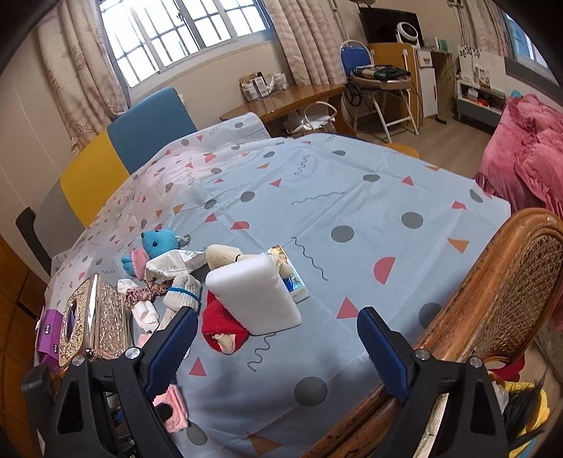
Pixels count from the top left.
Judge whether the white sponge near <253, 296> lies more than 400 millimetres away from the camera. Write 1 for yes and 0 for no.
0
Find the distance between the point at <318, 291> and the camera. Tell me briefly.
The depth of the point at <318, 291> is 241 millimetres.
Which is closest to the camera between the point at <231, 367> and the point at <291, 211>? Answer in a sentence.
Comparing the point at <231, 367> and the point at <291, 211>, the smaller distance from the camera belongs to the point at <231, 367>.
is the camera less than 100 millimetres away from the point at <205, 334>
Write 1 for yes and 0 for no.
0
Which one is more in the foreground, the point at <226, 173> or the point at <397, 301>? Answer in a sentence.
Looking at the point at <226, 173> and the point at <397, 301>, the camera sits closer to the point at <397, 301>.
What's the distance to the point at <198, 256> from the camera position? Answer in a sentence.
The distance between the lens and the point at <198, 256> is 291 millimetres.
